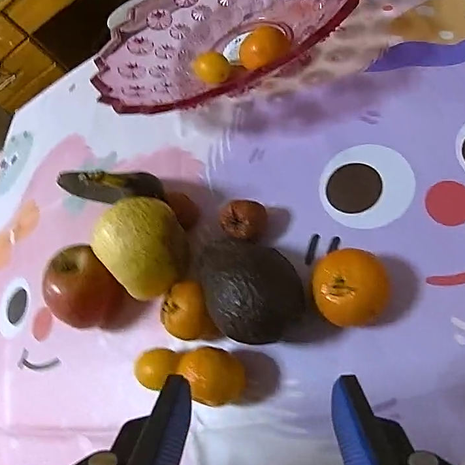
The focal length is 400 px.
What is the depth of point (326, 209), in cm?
27.1
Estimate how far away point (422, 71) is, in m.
0.274
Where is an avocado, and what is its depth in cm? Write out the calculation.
Pixel: (253, 289)
Edges: (239, 240), (267, 343)
Apparent span = sqrt((267 - 239)^2 + (343 - 240)^2) = 107 px
True span ≈ 6.2 cm
Depth = focal length * true span / apparent span = 400 * 6.2 / 107 = 23.2 cm
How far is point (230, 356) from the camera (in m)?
0.239
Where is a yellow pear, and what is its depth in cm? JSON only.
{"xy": [137, 240], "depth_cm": 24.1}
